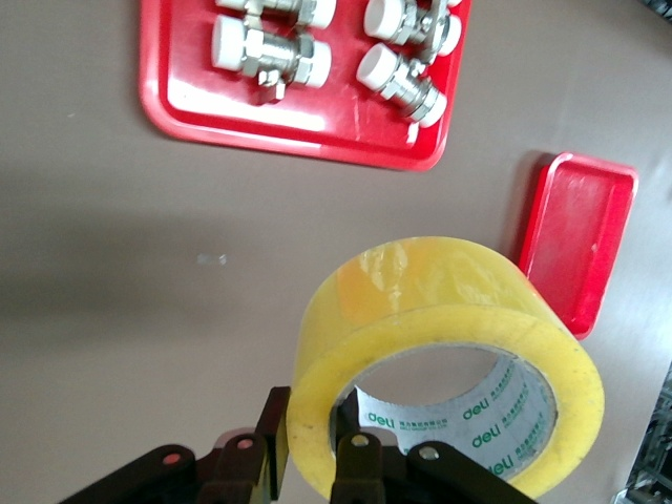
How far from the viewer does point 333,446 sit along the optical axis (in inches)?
5.64

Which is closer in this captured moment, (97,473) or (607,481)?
(97,473)

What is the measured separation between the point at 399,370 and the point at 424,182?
0.281 meters

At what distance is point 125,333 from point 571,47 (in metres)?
0.711

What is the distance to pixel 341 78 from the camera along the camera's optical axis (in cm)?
43.9

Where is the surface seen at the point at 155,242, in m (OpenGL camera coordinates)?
(-0.179, 0.014, -0.395)

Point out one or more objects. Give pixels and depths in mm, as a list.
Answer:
- tape (421, 303): 119 mm

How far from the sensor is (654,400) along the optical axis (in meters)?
1.153

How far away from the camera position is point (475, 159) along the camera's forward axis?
0.568 metres

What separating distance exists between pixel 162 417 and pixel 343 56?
440 millimetres

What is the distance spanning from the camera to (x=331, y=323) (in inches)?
5.25

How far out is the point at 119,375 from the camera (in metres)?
0.412

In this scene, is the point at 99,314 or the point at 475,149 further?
the point at 475,149

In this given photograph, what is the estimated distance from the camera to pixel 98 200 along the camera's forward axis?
361 mm

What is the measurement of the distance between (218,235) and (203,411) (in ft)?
0.683

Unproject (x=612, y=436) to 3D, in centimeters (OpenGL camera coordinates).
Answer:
(72.9, -47.9, -107.5)

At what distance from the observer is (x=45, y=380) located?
38.0 centimetres

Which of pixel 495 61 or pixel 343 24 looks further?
pixel 495 61
